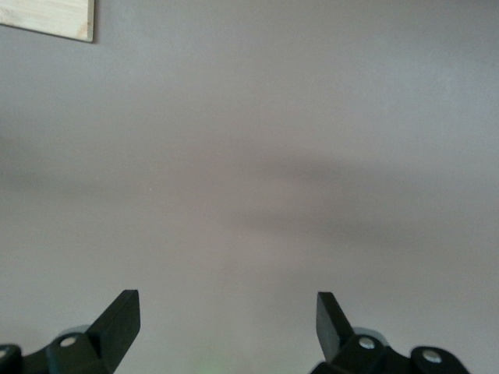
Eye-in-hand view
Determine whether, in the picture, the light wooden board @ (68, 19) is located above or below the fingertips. above
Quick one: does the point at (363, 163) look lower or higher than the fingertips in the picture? higher
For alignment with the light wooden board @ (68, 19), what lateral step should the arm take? 23.7 centimetres left
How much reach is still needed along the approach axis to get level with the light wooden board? 27.9 centimetres
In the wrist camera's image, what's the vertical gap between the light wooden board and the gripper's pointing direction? 26.1 centimetres up
